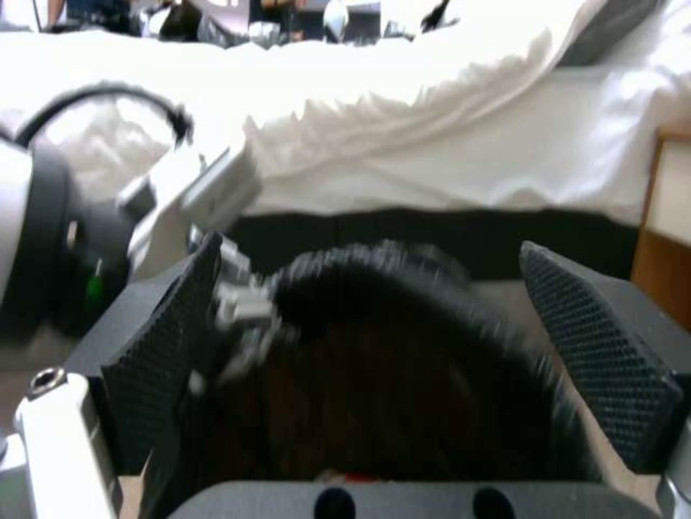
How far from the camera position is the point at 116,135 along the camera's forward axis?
61.2 centimetres

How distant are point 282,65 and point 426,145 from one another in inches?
11.26

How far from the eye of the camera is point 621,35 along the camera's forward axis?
809mm

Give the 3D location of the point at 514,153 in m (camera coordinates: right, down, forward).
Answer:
(0.334, -0.163, 0.696)

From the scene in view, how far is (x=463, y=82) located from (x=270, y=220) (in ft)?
1.32

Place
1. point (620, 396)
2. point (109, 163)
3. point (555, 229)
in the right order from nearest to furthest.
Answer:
point (620, 396) → point (109, 163) → point (555, 229)

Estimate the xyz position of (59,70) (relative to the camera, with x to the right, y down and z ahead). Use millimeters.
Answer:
(-492, -247, 594)

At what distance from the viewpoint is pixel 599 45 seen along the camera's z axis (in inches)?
32.14

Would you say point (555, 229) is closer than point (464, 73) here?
No

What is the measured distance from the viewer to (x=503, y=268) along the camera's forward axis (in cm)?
78.6

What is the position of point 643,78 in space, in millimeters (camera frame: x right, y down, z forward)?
(604, -282, 707)

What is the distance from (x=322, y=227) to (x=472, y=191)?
0.30 m

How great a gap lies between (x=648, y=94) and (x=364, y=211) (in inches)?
23.65

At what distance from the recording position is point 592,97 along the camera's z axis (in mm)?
702

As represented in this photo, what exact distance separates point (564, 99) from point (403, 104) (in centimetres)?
34.4

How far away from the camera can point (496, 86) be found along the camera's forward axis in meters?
0.64

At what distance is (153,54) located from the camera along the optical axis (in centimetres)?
62.4

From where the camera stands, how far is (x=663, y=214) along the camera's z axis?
72.3 centimetres

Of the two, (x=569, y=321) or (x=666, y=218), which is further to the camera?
(x=666, y=218)

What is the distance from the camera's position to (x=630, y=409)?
77 millimetres

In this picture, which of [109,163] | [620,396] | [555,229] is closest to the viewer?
[620,396]

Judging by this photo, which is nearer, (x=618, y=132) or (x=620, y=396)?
(x=620, y=396)
